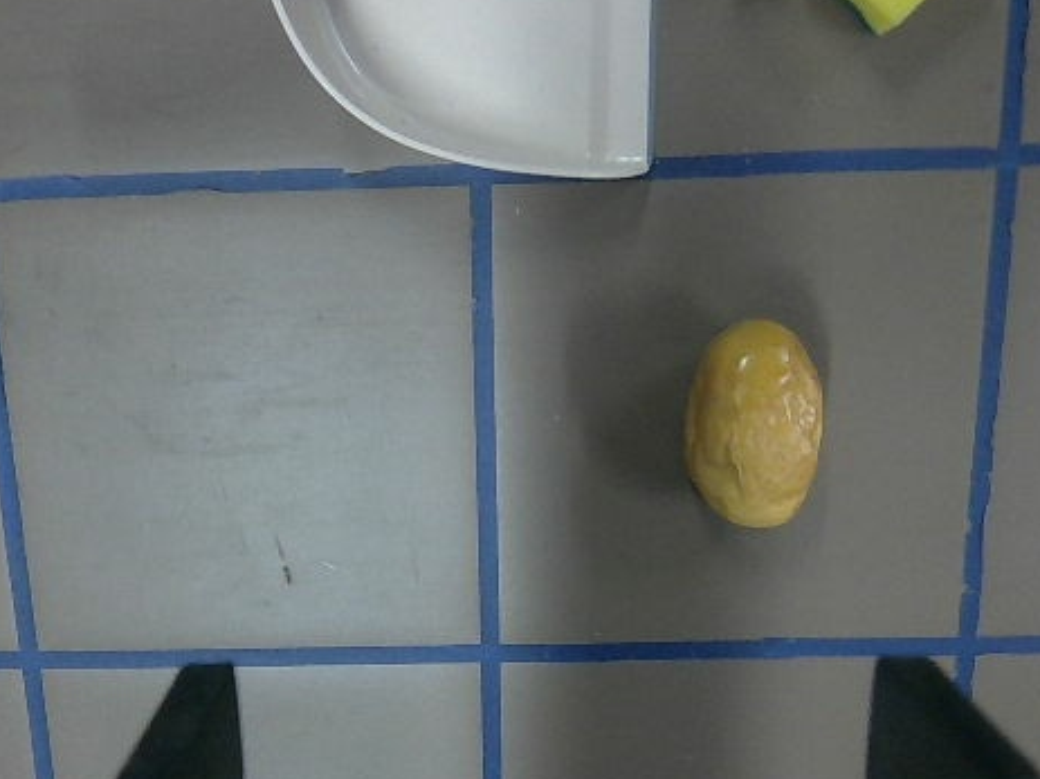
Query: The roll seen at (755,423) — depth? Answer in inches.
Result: roughly 17.2 inches
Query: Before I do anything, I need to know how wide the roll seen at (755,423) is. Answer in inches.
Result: roughly 2.3 inches
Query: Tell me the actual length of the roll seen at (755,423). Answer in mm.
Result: roughly 92 millimetres
